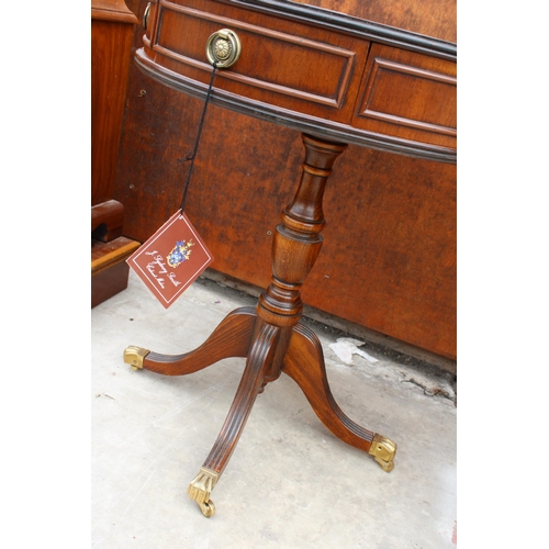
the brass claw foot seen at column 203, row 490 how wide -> 1.3 inches
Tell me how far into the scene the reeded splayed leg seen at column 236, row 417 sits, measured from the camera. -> 43.4 inches
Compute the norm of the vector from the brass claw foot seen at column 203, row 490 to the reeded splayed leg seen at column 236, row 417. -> 4.6 inches
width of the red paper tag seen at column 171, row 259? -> 3.1 inches
